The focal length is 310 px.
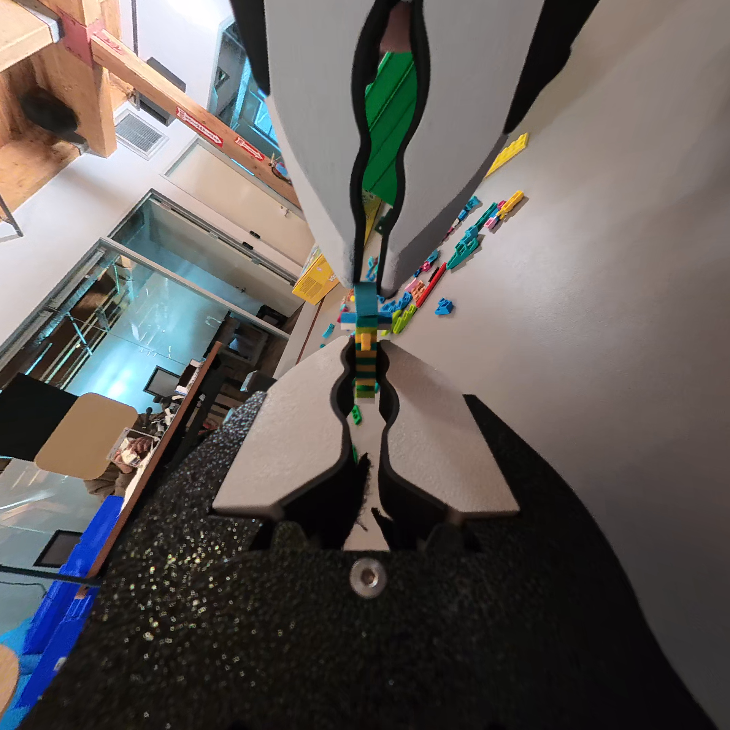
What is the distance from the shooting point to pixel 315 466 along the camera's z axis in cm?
7.2

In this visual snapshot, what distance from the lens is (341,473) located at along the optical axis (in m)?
0.07

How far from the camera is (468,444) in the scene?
0.256 feet

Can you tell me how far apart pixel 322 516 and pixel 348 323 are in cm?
8.4

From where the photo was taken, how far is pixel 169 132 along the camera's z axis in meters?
4.15

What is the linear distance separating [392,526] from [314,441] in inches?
5.47

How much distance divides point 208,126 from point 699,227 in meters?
4.10

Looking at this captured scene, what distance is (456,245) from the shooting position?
284 millimetres

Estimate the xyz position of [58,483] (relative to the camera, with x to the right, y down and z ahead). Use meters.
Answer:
(-2.843, 1.099, 2.843)

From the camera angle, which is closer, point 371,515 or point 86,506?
point 371,515

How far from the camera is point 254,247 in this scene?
4418 mm

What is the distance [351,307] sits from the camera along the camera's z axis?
47.8 cm

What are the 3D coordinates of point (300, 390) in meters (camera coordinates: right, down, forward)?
(-0.020, 0.008, 0.096)

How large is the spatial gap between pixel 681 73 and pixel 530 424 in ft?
0.71

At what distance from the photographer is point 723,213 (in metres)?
0.12

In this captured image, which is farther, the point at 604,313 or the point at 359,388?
the point at 604,313

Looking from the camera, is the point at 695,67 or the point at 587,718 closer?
the point at 587,718
